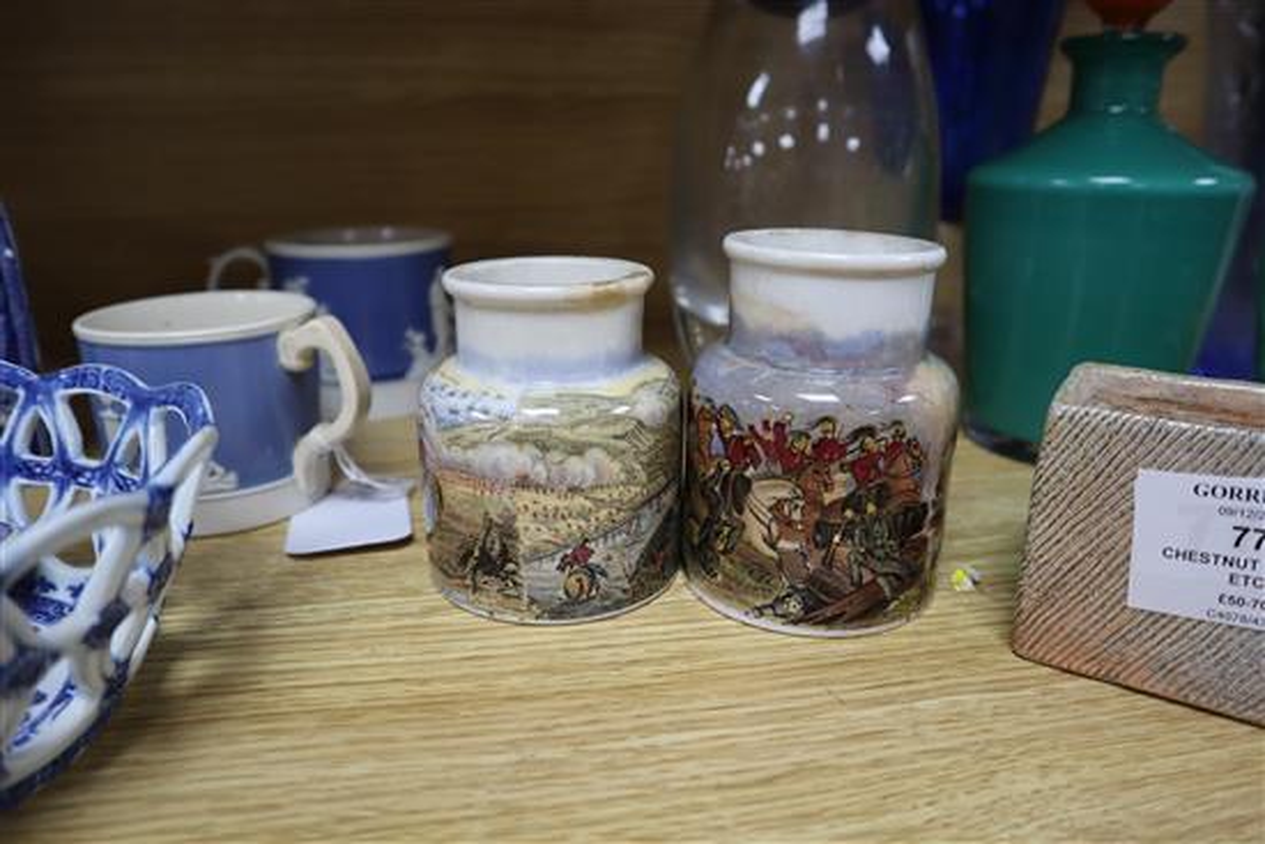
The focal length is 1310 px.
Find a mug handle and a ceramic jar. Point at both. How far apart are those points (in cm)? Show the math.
Mug handle: pixel (348, 385), depth ≈ 38.3 cm
Ceramic jar: pixel (819, 438), depth ≈ 32.2 cm
Offset across the image ≈ 13.0 cm
Depth offset = 38.3 - 32.2 = 6.1 cm
Straight-line distance = √(offset across the image² + depth offset²) = √(13.0² + 6.1²) = 14.4 cm
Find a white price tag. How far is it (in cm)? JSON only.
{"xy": [350, 520], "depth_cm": 39.4}
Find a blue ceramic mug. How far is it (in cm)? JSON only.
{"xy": [242, 389], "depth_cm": 37.9}
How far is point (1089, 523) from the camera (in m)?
0.311
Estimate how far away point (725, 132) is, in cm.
46.6
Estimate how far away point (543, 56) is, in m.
0.521
